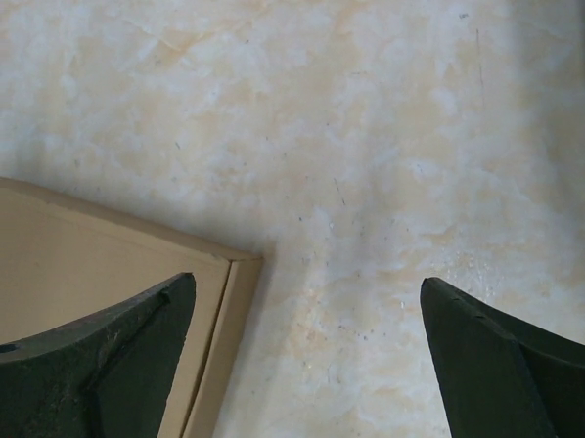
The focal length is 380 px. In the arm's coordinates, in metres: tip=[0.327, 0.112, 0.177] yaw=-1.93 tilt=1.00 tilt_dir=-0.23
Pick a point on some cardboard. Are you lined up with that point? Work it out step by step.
Cardboard: at (76, 256)
Going straight down, the gripper lands at: (344, 286)
Gap right in the picture ≈ -0.193 m
Gap up in the picture ≈ 0.021 m
Picture right, in the arm's axes = (cos(yaw), sin(yaw)) = (cos(-1.93), sin(-1.93)) = (-0.352, -0.936)
Picture up, in the arm's axes = (-sin(yaw), cos(yaw)) = (0.936, -0.352)
Move = gap right × picture right + gap up × picture up = -0.193 × (-0.352, -0.936) + 0.021 × (0.936, -0.352) = (0.088, 0.173) m
New position = tip + move = (0.327, 0.112) + (0.088, 0.173) = (0.415, 0.285) m
Distance to move = √(0.088² + 0.173²) = 0.194 m
Lined up (within 0.02 m)? 0.194 ≥ 0.02, so no
